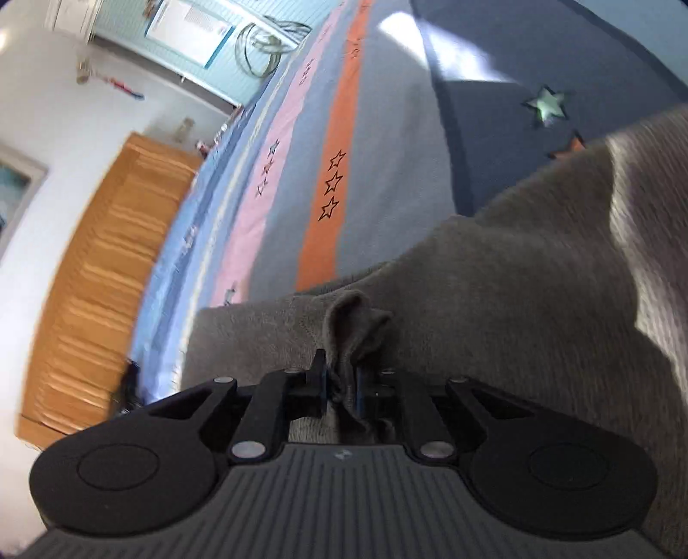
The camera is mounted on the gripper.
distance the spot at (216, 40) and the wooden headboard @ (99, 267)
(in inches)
70.0 in.
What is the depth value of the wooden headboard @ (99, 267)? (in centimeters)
124.6 cm.
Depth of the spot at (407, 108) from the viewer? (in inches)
10.6 in.
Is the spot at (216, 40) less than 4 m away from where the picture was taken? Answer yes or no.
Yes.
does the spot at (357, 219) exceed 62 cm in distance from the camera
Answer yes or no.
No.
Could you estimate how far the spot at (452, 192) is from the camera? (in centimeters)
19.2 cm.
